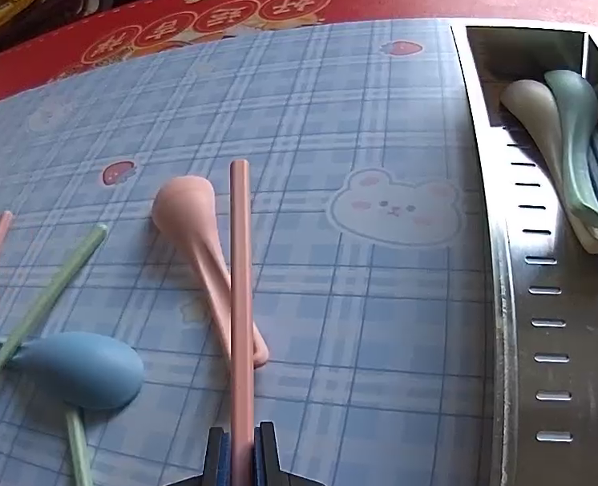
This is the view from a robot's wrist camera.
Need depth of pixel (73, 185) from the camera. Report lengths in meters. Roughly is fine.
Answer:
0.32 m
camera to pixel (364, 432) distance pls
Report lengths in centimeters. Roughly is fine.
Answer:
17 cm
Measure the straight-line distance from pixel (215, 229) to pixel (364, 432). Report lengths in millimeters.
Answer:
123 mm
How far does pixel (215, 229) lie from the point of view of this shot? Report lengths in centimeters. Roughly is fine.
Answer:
24 cm
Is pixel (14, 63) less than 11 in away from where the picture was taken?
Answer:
no
